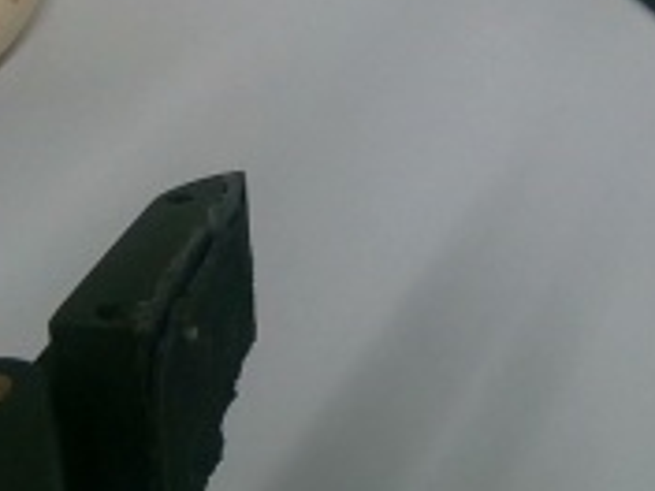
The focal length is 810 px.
Work out how far the spot at pixel (437,329) is from the camera's viewpoint. No need to be exact. Answer: Approx. 0.19 metres.
The spot at pixel (195,265) from the spot at pixel (295,16), distance? No need to be exact. Answer: Approx. 0.16 metres.
Let me know the depth of the spot at pixel (195,265). No need to be exact. Answer: Approx. 0.08 metres.
